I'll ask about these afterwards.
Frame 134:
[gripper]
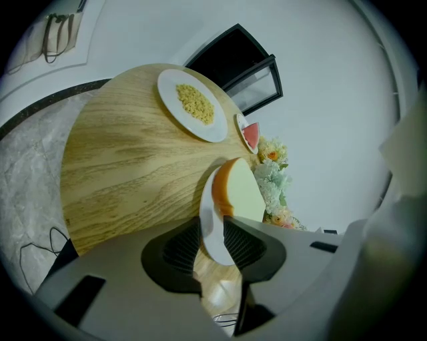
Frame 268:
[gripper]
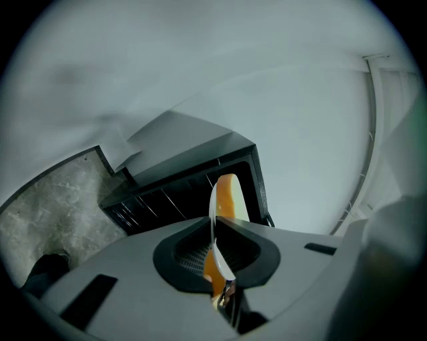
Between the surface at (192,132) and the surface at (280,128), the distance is 523 mm.
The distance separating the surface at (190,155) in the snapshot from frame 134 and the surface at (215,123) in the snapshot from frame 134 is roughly 94 mm.
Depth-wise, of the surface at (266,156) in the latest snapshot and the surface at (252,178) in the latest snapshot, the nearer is the surface at (252,178) in the latest snapshot.
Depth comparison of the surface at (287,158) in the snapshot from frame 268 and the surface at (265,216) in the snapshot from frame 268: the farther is the surface at (287,158) in the snapshot from frame 268.
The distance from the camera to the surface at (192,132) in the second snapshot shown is 556 mm.
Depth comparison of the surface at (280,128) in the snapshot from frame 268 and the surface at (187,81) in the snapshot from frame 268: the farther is the surface at (280,128) in the snapshot from frame 268.
